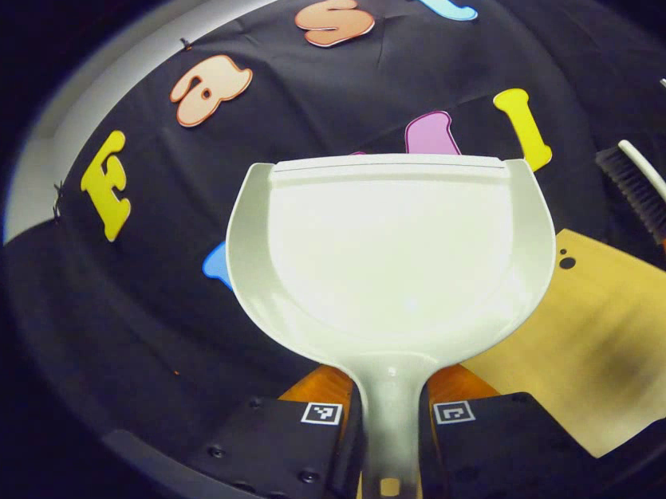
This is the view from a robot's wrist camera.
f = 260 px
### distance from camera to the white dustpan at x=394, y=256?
Somewhere near 12.8 cm.

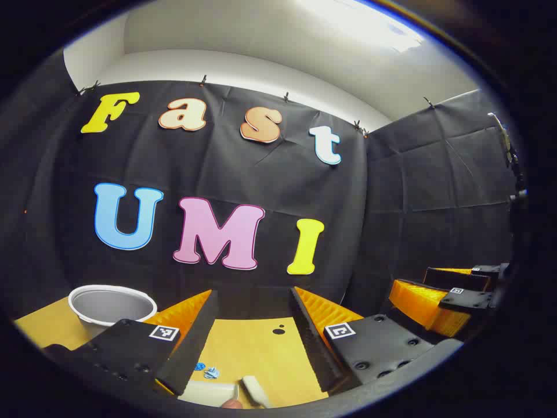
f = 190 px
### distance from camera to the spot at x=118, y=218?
Somewhere near 47.2 cm.

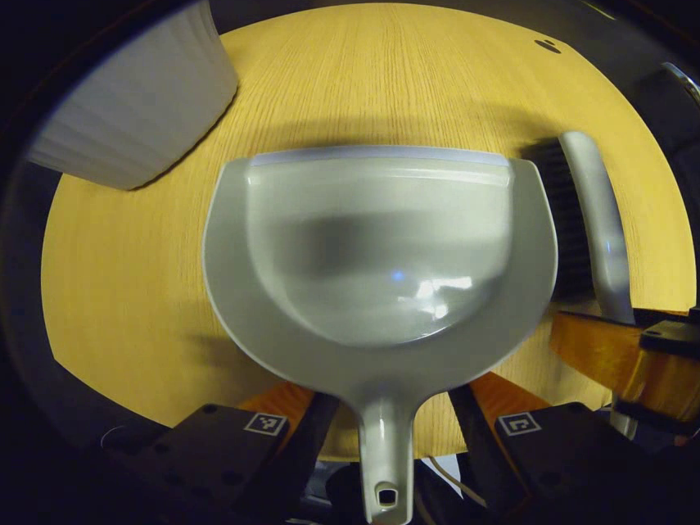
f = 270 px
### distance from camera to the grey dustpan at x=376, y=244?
Somewhere near 12.6 cm.

